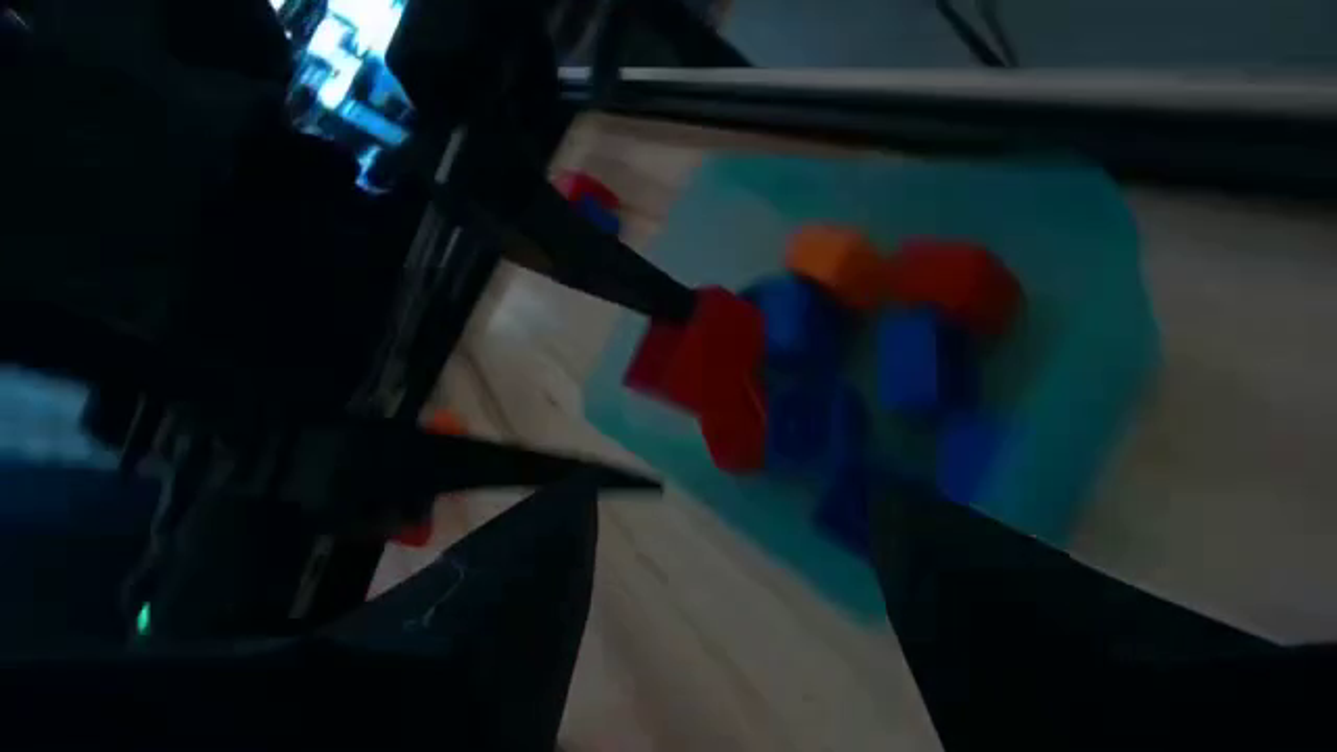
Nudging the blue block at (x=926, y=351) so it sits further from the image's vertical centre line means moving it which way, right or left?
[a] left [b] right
[b]
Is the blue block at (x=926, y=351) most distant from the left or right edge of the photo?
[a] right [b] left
[b]
